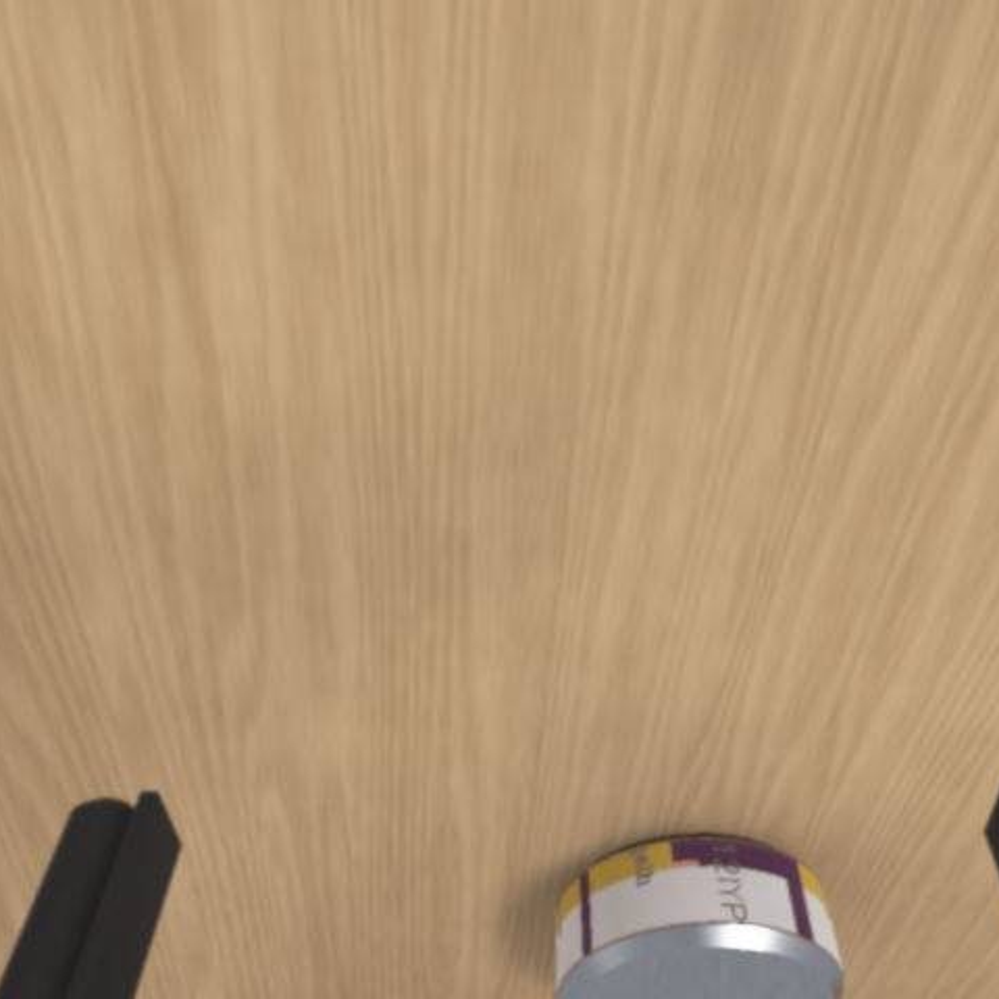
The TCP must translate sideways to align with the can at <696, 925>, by 3.6cm right.
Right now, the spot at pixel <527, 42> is 11.9cm from the gripper tips.
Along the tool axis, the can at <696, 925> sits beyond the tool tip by 7.2cm.
